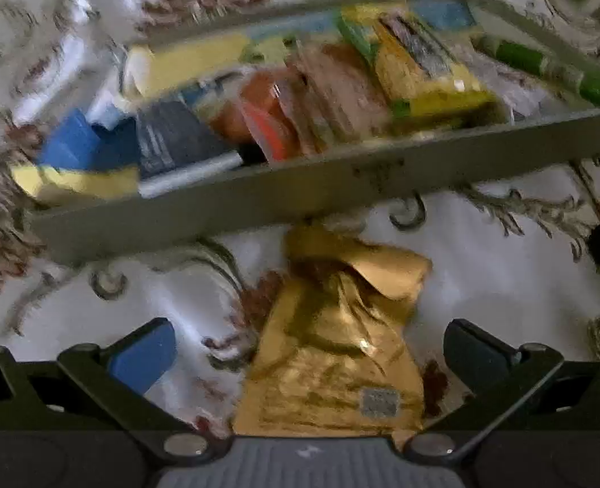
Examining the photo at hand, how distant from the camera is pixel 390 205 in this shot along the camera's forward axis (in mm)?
198

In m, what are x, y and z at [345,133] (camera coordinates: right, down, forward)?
(0.023, -0.055, 0.204)

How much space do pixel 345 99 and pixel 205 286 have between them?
0.119m

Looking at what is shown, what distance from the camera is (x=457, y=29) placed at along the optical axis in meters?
0.334

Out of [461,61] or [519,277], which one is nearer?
[519,277]

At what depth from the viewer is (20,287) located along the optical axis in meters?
0.173

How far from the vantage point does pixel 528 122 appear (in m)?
0.176

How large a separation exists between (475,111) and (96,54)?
35.5 centimetres

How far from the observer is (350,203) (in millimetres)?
194

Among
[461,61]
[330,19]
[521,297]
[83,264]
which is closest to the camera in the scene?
[521,297]

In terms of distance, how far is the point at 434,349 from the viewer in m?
0.154

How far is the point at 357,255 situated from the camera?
0.168m

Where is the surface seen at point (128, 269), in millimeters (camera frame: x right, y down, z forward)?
(-78, 12, 182)

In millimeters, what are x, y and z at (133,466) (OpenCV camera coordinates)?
(-25, 34, 54)

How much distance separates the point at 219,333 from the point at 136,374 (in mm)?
56

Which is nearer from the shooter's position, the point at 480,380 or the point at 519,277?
the point at 480,380

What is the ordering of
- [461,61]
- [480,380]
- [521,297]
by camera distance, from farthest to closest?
[461,61] > [521,297] > [480,380]

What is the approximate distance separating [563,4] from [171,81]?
411mm

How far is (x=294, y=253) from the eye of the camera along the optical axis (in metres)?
0.184

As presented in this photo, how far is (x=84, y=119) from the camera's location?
0.247m

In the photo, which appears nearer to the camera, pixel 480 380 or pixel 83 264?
pixel 480 380

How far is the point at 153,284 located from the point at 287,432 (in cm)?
8.7

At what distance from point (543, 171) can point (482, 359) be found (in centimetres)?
14.4
